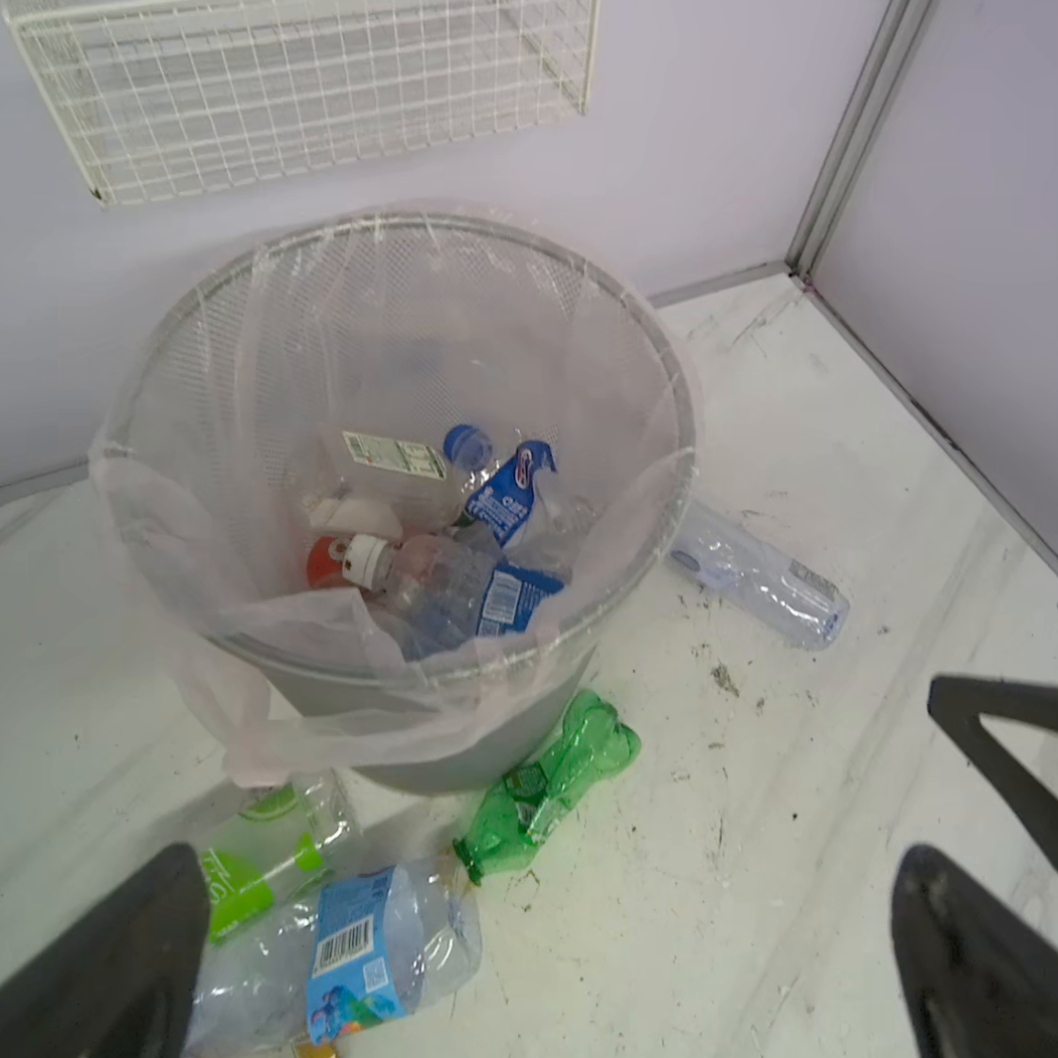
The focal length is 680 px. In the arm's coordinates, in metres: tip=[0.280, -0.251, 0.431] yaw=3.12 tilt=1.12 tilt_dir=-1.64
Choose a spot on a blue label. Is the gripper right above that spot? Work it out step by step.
Blue label: pixel (348, 990)
Going straight down, the gripper lands at: (486, 1019)
Error right in the image ≈ -0.075 m
Error up in the image ≈ 0.010 m
Image right, in the arm's axes = (cos(yaw), sin(yaw)) = (cos(3.12), sin(3.12)) = (-1.000, 0.022)
Image up, in the arm's axes = (-sin(yaw), cos(yaw)) = (-0.022, -1.000)
Move = error right * image right + error up * image up = -0.075 * (-1.000, 0.022) + 0.010 * (-0.022, -1.000) = (0.075, -0.012) m
New position = tip + move = (0.280, -0.251) + (0.075, -0.012) = (0.355, -0.263) m
Distance to move = sqrt(0.075^2 + (-0.012)^2) = 0.076 m
Lined up (within 0.02 m)? 0.076 >= 0.02, so no
